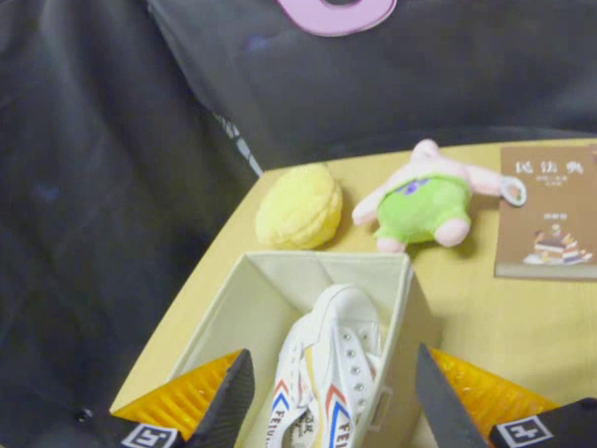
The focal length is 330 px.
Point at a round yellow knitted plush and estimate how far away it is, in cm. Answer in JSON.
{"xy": [299, 206], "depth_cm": 53.2}
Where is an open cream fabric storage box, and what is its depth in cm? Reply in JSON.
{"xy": [265, 304], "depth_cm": 37.3}
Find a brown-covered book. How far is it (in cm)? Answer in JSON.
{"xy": [556, 214], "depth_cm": 37.3}
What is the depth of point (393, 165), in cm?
67.2
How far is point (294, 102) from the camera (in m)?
0.800
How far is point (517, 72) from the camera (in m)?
0.541
